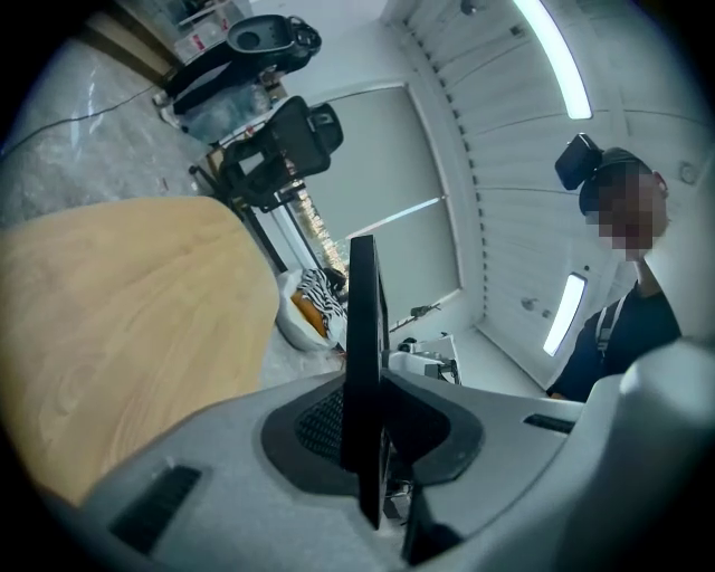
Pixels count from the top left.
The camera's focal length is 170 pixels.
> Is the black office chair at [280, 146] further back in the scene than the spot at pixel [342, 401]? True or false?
True
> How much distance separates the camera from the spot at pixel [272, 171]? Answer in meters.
0.724 m
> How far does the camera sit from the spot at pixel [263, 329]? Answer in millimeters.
450 mm
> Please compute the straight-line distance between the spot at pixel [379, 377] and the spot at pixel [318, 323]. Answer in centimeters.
126.4 cm
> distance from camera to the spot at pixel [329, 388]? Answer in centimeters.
8.1 cm
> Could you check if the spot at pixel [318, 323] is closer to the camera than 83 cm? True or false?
False
